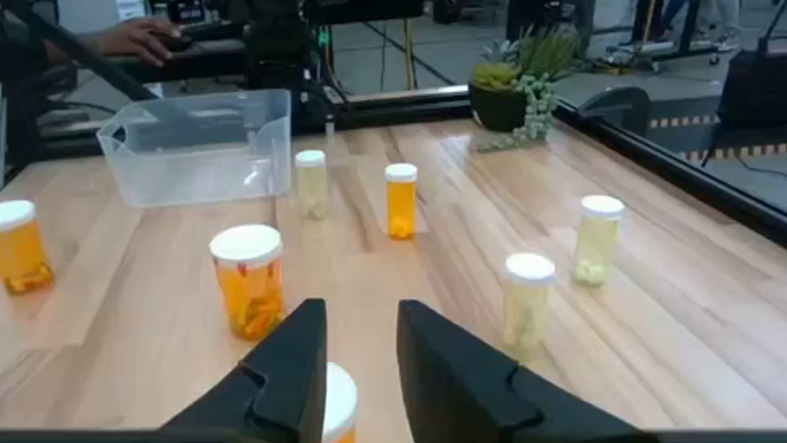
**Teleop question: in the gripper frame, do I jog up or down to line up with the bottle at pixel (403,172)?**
down

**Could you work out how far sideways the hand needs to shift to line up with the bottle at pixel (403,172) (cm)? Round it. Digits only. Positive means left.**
-6

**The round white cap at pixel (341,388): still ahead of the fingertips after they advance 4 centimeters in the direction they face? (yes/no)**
yes

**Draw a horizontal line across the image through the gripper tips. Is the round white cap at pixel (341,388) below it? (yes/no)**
yes

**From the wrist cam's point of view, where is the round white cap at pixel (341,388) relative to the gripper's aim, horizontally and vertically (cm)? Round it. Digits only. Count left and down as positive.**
[0, 8]

